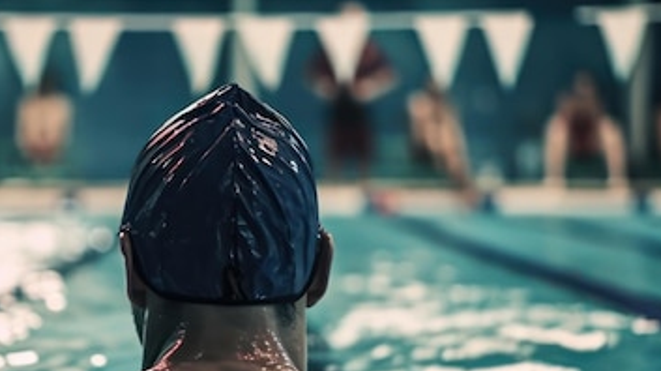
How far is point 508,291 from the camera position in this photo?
22.0 feet

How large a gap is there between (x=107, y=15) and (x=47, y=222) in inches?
267

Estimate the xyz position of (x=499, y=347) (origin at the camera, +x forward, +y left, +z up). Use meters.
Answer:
(4.93, -0.51, -0.49)

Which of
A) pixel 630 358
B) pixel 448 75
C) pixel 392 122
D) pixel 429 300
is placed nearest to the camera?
pixel 630 358

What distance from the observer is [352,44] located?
11.9 meters

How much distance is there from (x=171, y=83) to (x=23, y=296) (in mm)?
11859

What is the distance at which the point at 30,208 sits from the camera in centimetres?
1264

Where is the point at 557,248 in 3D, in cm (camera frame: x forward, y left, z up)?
(895, -125, -35)

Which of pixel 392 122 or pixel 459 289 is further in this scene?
pixel 392 122

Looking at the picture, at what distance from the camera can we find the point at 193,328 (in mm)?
1947

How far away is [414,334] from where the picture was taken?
530 cm

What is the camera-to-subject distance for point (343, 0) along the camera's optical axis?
17.9 meters

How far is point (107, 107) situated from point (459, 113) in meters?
3.96

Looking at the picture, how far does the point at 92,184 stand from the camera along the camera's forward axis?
16629 mm

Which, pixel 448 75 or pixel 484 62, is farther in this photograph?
pixel 484 62

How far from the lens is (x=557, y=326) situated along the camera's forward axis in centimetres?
551

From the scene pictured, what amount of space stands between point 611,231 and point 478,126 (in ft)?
25.7

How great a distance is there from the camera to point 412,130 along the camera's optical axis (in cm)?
1543

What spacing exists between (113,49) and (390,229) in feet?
27.0

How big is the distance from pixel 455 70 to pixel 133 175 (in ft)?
52.7

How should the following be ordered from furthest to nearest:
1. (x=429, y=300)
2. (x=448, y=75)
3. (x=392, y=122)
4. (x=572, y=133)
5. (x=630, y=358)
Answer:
1. (x=392, y=122)
2. (x=572, y=133)
3. (x=448, y=75)
4. (x=429, y=300)
5. (x=630, y=358)

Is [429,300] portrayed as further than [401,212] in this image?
No

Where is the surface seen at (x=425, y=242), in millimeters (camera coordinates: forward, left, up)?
(9487, -560, -336)
